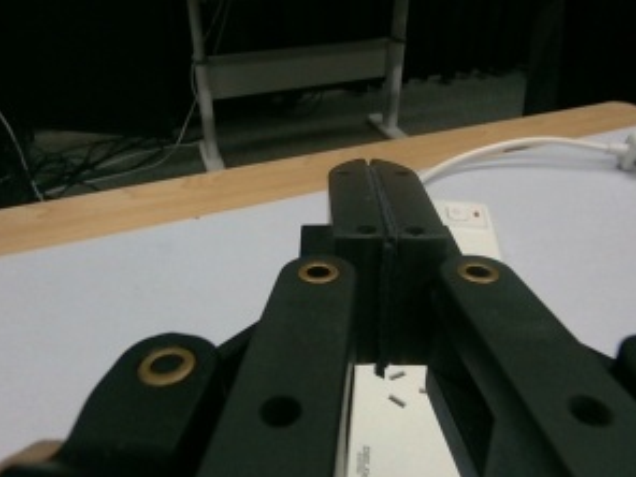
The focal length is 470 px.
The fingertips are 6 inches off the tabletop.
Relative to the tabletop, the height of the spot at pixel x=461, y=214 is 1 inch.
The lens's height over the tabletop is 8 inches.
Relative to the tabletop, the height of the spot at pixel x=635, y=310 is 0 inches.
